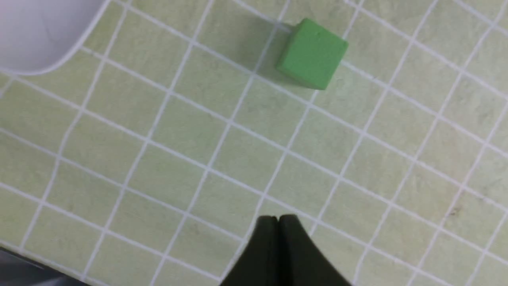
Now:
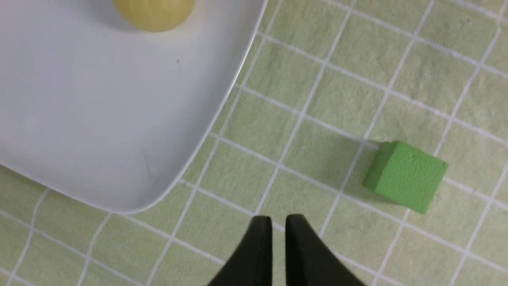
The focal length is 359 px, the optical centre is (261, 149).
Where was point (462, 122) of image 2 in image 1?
[368, 12]
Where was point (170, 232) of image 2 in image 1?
[79, 104]
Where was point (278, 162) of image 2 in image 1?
[192, 38]
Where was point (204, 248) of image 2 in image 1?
[116, 122]
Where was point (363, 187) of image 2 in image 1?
[275, 70]
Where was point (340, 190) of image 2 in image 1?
[254, 71]
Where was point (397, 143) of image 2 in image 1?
[305, 20]
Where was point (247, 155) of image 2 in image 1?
[160, 28]
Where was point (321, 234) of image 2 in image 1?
[233, 112]
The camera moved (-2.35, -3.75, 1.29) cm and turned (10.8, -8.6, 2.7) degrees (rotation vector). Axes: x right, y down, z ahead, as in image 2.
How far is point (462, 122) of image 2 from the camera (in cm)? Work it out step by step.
Same point in image 1: (368, 12)
Lens distortion: small
Corrected for the turn = (368, 12) rotated by (-10.8, 8.6, -2.7) degrees = (417, 74)
Disparity in y = 74 - 122 = -48 px
Pixels from centre = 74 - 149 = -75 px
Depth = (focal length × move down - pixels from centre × move ahead) / disparity = (359 × (-3.75) - (-75) × 1.29) / (-48) = (-1346.25 - (-96.75)) / (-48) = -1249.5 / (-48) = 26.0 cm
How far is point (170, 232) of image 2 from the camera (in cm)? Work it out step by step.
Same point in image 1: (79, 104)
Lens distortion: small
Corrected for the turn = (79, 104) rotated by (-10.8, 8.6, -2.7) degrees = (143, 180)
Disparity in y = 180 - 232 = -52 px
Pixels from centre = 180 - 149 = 31 px
Depth = (focal length × move down - pixels from centre × move ahead) / disparity = (359 × (-3.75) - 31 × 1.29) / (-52) = (-1346.25 - 39.99) / (-52) = -1386.24 / (-52) = 26.7 cm
